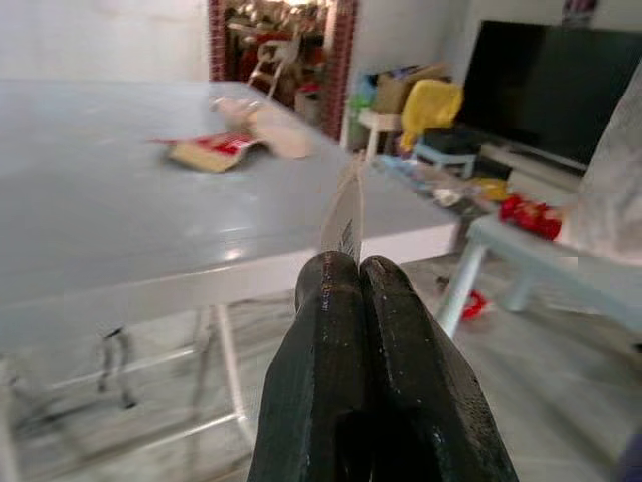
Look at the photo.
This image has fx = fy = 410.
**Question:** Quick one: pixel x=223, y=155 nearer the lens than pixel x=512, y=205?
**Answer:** yes

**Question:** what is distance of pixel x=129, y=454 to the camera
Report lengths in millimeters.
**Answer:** 921 mm

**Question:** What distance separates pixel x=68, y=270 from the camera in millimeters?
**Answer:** 344 mm

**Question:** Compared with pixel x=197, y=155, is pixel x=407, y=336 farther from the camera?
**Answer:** no

